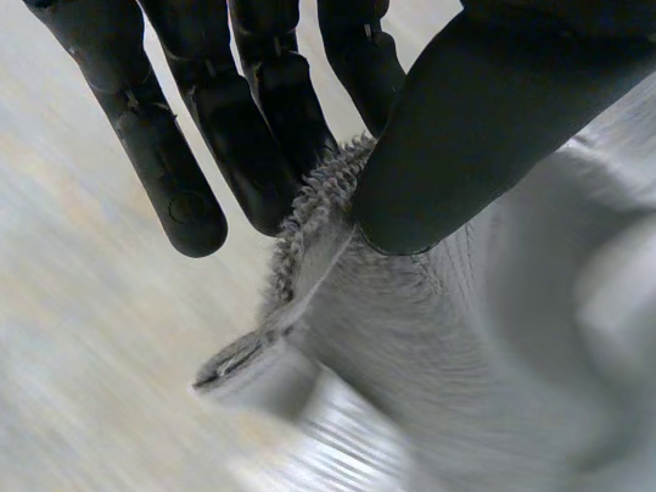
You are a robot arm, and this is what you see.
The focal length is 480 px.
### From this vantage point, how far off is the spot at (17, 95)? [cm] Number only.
46.7

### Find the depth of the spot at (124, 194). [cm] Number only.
47.4

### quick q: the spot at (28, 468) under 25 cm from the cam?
nope

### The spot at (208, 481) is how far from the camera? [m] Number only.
0.465

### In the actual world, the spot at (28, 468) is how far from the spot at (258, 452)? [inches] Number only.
8.3

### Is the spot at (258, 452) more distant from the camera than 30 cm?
yep

